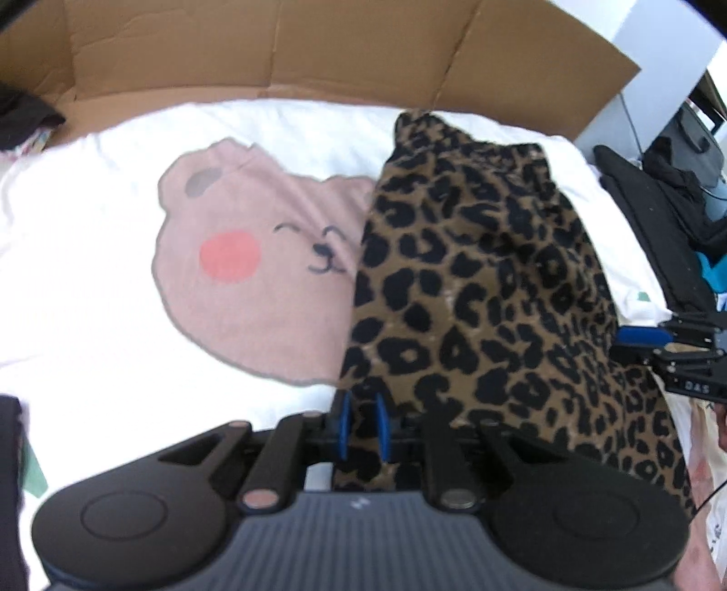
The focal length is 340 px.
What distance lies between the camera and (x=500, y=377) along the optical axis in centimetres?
18.6

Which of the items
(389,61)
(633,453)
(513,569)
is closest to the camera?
(513,569)

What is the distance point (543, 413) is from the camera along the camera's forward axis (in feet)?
0.590

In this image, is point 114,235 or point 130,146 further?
point 130,146

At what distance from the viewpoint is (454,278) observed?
0.616 feet

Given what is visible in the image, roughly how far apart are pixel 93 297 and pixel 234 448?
0.541 feet

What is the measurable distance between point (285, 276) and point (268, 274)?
11 millimetres

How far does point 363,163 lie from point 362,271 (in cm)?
12.3

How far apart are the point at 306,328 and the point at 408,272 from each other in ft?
0.212

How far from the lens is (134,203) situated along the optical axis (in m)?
0.197

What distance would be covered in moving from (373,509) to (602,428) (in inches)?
8.60

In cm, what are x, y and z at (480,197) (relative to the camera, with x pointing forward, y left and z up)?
(20.9, -8.0, 8.1)

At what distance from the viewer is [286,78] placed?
0.324 metres

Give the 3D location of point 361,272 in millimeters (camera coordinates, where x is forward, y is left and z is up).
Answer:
(184, 1, 23)

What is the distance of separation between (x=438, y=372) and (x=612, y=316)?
0.614ft

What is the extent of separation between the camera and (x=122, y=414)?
0.138 meters

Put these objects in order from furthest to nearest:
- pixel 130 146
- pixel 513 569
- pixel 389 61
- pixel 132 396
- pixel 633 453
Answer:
1. pixel 389 61
2. pixel 130 146
3. pixel 633 453
4. pixel 132 396
5. pixel 513 569

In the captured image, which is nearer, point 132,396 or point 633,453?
point 132,396

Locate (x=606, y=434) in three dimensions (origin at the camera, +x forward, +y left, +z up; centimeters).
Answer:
(18.5, -17.7, -8.7)

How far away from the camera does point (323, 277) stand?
0.667 ft

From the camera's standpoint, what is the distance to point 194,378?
6.25 inches

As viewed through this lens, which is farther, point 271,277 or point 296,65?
point 296,65

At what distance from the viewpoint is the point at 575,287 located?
21.7 cm
